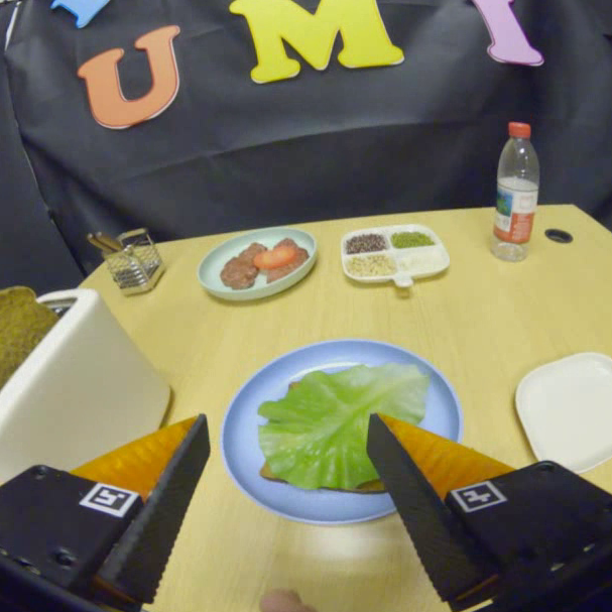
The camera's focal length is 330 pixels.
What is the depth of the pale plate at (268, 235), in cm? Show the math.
True size ≈ 19.9 cm
Edge pixels: (199, 278), (315, 249)
Size in the image = √((315 − 199)² + (278 − 249)²) = 120 px
Distance = focal length × true size ÷ size in the image = 330 × 19.9 ÷ 120 = 54.7 cm
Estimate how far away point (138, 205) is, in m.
0.787
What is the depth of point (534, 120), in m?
0.530
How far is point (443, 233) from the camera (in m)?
0.526
